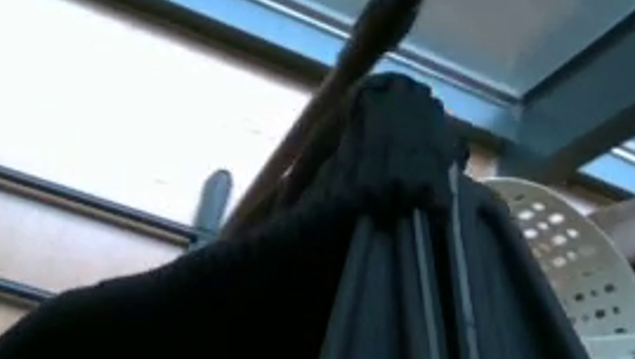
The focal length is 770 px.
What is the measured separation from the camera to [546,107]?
4.549 feet

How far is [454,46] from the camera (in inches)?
56.76

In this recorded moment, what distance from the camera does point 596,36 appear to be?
129.7 cm

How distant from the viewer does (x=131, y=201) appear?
124.5 centimetres

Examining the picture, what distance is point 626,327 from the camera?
3.590 feet

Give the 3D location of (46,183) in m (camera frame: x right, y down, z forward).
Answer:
(-0.413, 0.007, 1.202)

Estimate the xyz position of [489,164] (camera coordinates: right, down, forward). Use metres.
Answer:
(0.344, -0.030, 1.494)

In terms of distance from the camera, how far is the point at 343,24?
147.7 centimetres

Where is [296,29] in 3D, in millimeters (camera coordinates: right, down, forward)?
(-35, -276, 1440)

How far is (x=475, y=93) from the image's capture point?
4.864 ft

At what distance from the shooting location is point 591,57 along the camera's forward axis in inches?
51.09

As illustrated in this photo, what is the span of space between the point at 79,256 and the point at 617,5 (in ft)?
3.100

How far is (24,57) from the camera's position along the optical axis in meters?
1.265

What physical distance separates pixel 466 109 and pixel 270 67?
0.381 meters

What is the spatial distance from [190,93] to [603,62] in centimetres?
70.3
